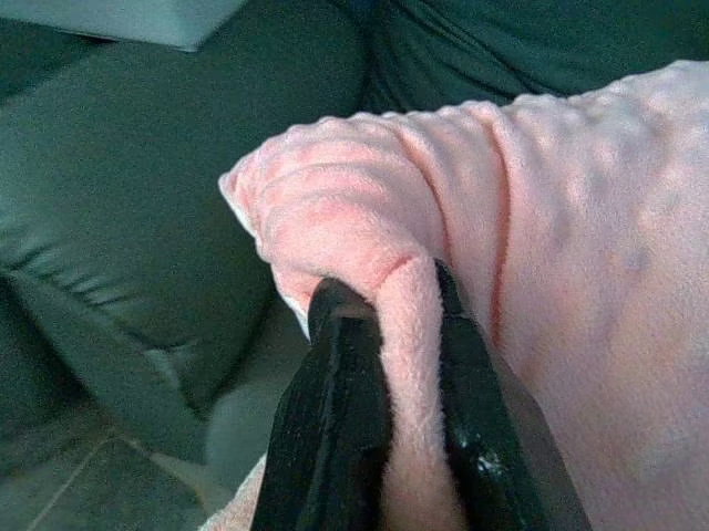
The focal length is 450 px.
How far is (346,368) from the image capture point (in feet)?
0.204

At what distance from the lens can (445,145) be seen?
0.129 meters

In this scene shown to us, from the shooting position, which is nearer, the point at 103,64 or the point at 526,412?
the point at 526,412

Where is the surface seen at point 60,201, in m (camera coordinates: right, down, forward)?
(-0.194, -0.039, 0.290)

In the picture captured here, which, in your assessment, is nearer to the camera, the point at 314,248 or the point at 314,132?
the point at 314,248

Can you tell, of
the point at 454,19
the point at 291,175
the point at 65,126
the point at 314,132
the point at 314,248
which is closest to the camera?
the point at 314,248

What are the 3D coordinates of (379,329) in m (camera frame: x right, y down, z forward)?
(0.003, 0.010, 0.068)

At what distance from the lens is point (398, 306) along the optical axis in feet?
0.224

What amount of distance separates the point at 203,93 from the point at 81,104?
9.3cm

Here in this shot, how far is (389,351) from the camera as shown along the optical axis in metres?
0.065

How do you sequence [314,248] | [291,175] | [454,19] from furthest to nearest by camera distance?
[454,19] > [291,175] > [314,248]

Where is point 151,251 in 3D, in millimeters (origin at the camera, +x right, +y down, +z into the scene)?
(-138, -6, 298)

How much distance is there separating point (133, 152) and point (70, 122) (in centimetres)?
4.7

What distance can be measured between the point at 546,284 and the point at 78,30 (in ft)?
1.578

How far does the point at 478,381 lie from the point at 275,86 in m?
0.431

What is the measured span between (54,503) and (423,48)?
88.2cm

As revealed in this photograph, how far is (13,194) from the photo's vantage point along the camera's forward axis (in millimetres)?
287

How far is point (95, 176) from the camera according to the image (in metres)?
0.301

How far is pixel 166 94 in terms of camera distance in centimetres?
36.0

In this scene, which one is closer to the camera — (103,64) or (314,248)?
(314,248)

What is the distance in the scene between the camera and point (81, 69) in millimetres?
347

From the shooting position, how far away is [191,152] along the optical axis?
341mm

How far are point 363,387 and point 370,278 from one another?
0.068 ft
